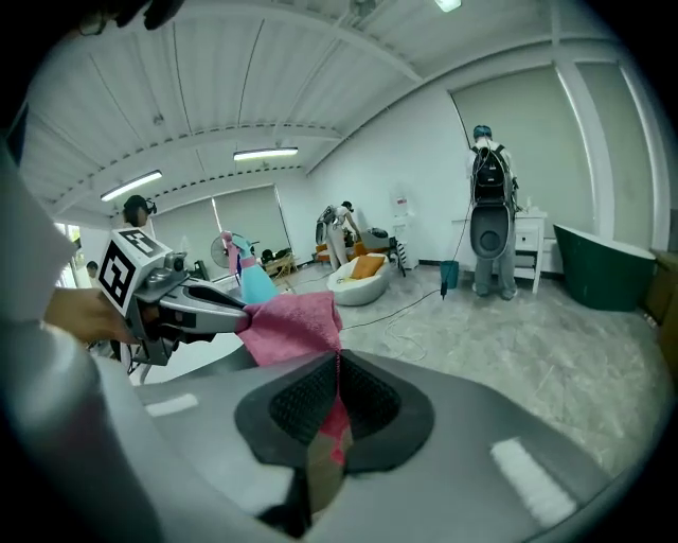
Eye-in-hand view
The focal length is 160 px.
Between point (292,208) and point (214,157), the greater distance from the camera belongs to point (292,208).
Between point (399,291) and point (398,221), the greater distance from the camera belongs to point (398,221).
Between point (386,164) and point (289,170), the greater distance from the camera belongs to point (289,170).
Point (356,299) has a depth from the camera of 184 cm.
As the crow flies, point (289,170) to point (356,299) is 438 cm.
A straight line from point (386,164) to point (214,157) would be 331 cm long.
